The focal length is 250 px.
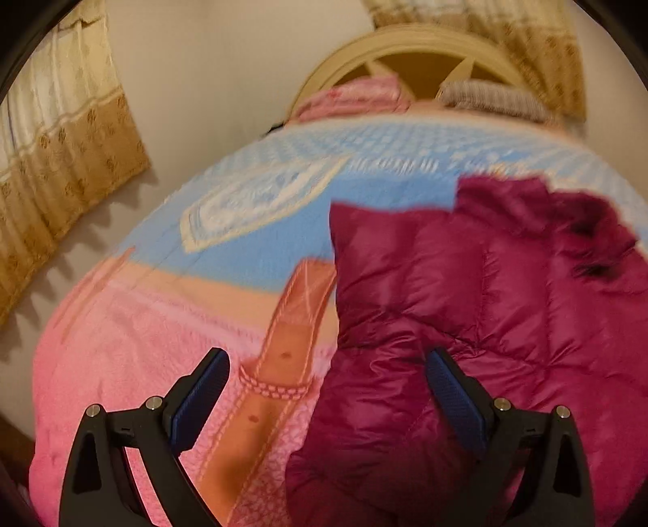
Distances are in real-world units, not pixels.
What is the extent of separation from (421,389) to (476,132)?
0.745 m

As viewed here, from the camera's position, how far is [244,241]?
314mm

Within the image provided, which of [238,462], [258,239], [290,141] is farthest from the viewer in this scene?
[290,141]

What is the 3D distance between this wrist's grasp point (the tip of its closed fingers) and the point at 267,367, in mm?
71

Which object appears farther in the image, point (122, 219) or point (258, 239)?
point (122, 219)

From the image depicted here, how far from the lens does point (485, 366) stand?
0.359 ft

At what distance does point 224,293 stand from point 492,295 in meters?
0.242

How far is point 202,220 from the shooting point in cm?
41.0

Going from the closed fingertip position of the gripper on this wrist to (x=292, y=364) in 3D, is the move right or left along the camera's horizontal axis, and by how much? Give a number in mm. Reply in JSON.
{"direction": "left", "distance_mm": 24}

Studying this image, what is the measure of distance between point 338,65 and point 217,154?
3.658ft

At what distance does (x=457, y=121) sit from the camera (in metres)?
0.664

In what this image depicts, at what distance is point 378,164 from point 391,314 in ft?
1.190

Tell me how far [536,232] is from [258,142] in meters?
1.015

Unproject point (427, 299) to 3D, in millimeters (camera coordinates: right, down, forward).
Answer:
(57, 12, 129)

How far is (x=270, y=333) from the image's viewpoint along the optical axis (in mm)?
199

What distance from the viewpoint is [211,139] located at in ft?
5.064

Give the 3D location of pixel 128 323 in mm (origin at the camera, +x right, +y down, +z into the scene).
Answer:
(-254, 59, 245)

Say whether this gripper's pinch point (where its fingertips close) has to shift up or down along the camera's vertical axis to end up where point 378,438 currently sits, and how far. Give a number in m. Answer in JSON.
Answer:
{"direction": "down", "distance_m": 0.042}

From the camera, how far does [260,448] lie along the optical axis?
0.130 metres

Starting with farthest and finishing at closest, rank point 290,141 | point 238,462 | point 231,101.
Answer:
point 231,101 → point 290,141 → point 238,462

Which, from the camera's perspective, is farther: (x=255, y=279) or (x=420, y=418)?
(x=255, y=279)

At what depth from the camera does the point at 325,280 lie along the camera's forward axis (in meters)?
0.228

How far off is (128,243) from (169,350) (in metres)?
0.440

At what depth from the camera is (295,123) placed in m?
1.127

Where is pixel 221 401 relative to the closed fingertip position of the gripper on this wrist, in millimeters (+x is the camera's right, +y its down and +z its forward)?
(-78, 58, 29)

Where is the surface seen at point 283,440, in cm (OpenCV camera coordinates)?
(-2.6, 10.3, 13.2)

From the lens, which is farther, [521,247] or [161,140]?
[161,140]
